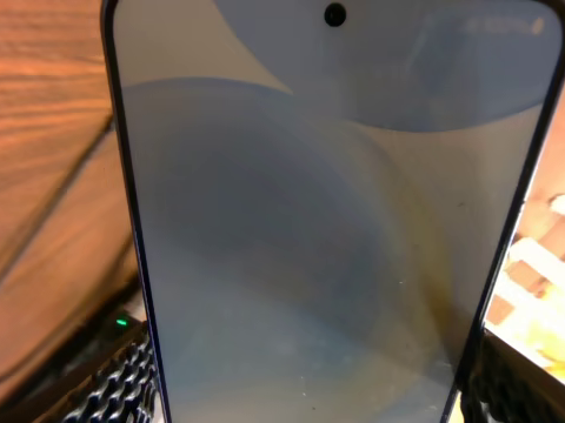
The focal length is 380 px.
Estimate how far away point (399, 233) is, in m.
0.071
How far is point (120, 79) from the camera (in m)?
0.062
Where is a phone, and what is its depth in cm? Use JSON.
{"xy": [333, 123], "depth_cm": 6.4}
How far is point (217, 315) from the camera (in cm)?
7.9
